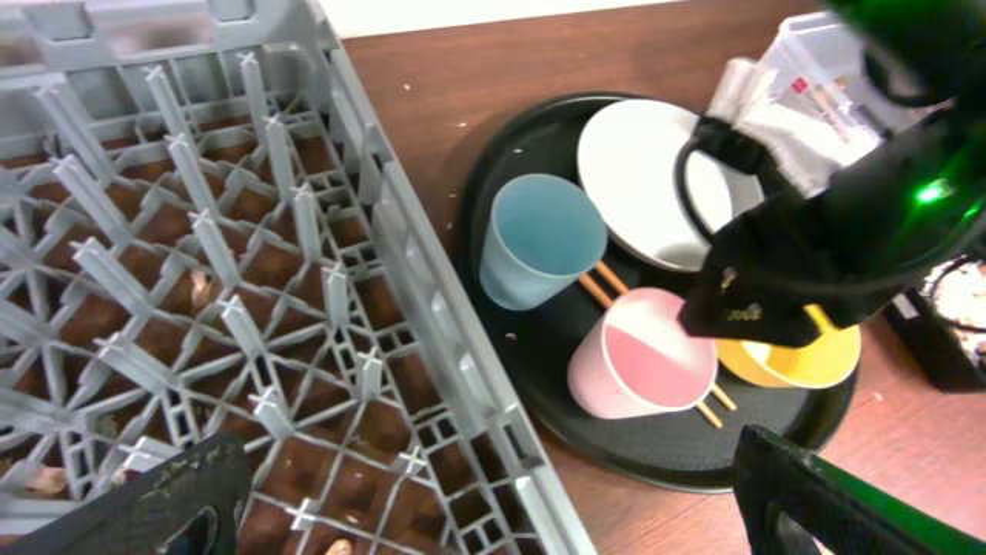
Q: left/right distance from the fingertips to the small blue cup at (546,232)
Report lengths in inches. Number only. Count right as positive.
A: 1.5
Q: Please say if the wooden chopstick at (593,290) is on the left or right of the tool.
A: right
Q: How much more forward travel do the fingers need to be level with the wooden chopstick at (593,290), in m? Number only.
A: 0.286
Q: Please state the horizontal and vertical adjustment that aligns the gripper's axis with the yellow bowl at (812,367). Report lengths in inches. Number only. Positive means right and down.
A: (10.0, 6.5)
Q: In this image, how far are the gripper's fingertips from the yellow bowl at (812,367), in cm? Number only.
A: 39.5
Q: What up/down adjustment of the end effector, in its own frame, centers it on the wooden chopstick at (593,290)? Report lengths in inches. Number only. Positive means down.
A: 4.4
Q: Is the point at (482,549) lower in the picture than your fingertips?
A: yes
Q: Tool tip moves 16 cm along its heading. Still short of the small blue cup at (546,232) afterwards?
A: yes
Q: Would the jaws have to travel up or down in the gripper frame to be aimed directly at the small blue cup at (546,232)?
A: down
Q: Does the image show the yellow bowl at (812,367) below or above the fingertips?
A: above
